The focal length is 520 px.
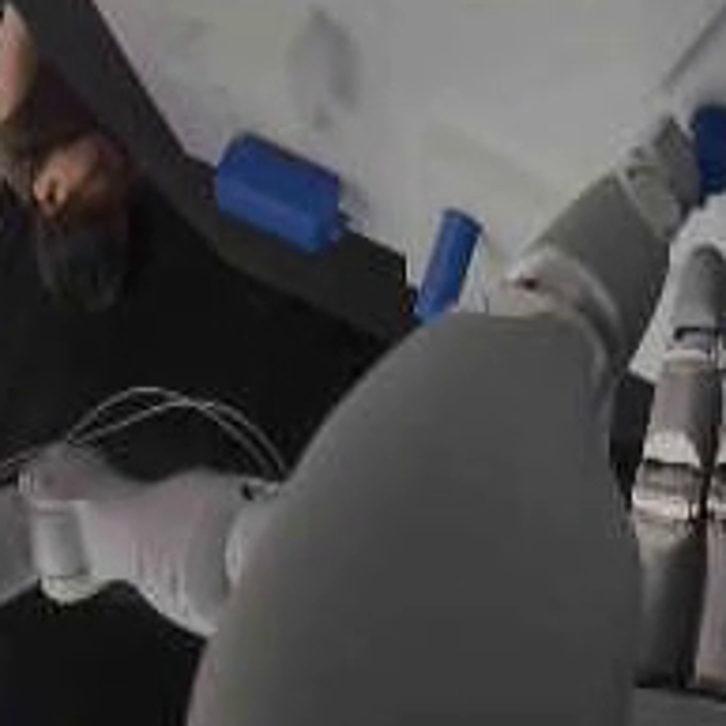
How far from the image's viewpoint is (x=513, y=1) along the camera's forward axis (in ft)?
0.346

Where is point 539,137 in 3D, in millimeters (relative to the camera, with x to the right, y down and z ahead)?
(50, -56, 145)

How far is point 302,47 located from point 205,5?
0.049m

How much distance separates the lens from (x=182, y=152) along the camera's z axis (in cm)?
37.8

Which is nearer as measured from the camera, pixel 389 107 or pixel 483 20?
pixel 483 20

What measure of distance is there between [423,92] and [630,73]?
0.072 m

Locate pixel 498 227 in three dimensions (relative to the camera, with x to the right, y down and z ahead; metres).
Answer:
(0.050, -0.043, 0.192)

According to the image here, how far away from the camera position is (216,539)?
39.1 centimetres

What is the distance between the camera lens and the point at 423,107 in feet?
0.543

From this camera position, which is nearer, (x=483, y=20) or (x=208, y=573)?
(x=483, y=20)

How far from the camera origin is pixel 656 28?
3.33 inches

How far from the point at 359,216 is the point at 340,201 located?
0.042 ft

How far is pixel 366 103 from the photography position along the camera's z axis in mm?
181

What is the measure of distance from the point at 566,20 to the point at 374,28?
2.41 inches

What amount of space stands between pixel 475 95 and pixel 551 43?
0.119 ft

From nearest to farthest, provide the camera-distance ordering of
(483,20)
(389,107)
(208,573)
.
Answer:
(483,20), (389,107), (208,573)

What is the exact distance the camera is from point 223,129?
10.41 inches

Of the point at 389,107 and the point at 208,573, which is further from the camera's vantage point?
the point at 208,573

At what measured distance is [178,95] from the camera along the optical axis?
0.257 metres

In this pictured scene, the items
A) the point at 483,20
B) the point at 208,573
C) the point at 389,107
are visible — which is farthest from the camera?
the point at 208,573

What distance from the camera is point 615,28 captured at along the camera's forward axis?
0.305 ft

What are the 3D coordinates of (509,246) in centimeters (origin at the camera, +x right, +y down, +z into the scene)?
(5.8, -3.9, 20.2)

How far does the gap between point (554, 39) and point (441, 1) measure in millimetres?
30
